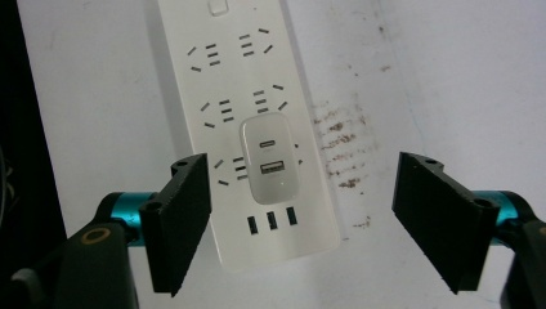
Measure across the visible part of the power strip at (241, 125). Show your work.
Physical size ≈ 8.4 cm
Edges: (191, 138), (306, 109)
Size in the image = √((306 − 191)² + (138 − 109)²) = 119 px
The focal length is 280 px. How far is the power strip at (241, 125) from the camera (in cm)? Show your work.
Depth = focal length × physical size / size in the image = 280 × 8.4 / 119 = 19.8 cm
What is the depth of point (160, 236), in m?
0.067
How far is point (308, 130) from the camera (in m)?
0.194
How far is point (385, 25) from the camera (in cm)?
22.1
